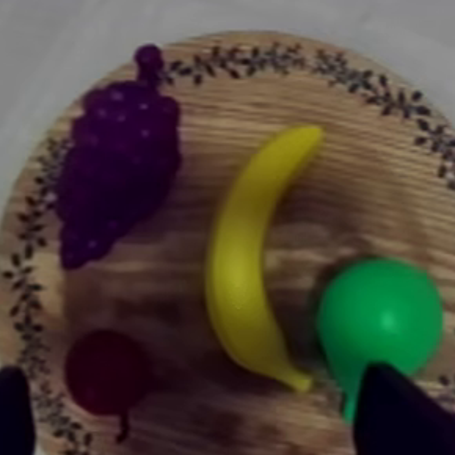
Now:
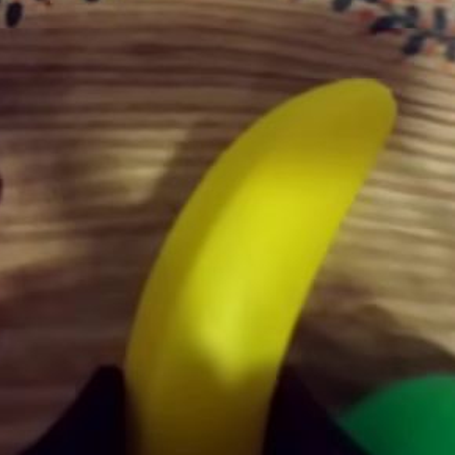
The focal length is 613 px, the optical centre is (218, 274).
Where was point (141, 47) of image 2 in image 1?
[256, 103]
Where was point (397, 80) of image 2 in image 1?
[377, 127]
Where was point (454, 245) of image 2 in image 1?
[404, 210]
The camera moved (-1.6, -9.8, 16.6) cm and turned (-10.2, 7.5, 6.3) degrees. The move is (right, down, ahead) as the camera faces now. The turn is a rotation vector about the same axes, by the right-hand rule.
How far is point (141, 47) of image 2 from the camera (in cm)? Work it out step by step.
Match in image 1: (256, 103)
Lens distortion: too large to triangulate
Estimated depth ≈ 16.1 cm
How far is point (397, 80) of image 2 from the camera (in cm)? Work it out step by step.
Match in image 1: (377, 127)
Lens distortion: too large to triangulate
Estimated depth ≈ 16.3 cm
